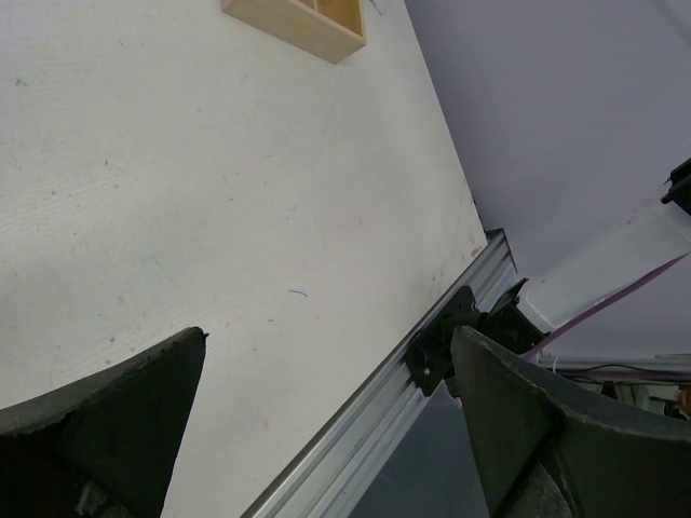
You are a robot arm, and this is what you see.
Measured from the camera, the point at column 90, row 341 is 29 centimetres away.
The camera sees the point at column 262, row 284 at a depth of 41 centimetres.
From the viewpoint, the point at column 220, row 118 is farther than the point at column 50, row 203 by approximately 11 centimetres.
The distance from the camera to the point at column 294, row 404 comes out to 41 centimetres.
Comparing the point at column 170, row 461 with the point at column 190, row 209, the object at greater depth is the point at column 190, row 209.
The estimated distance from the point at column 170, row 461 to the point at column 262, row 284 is 29 centimetres.
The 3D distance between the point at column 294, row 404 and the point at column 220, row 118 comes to 29 centimetres.
